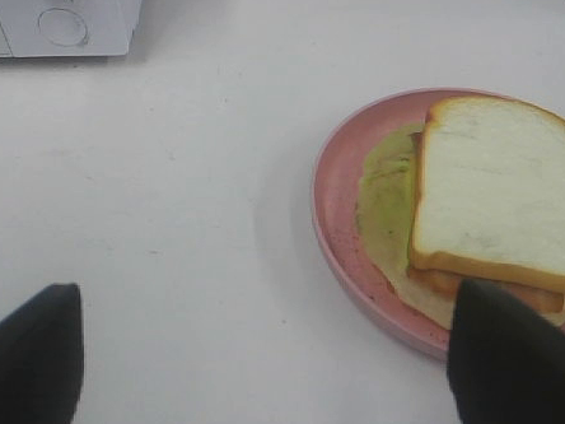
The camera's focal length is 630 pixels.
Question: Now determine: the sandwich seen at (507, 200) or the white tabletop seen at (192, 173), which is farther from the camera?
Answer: white tabletop

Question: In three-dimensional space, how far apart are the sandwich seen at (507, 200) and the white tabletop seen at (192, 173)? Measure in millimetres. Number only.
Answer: 212

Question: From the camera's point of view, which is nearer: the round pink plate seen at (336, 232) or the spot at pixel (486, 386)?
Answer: spot at pixel (486, 386)

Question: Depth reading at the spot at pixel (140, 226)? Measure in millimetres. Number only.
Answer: 429

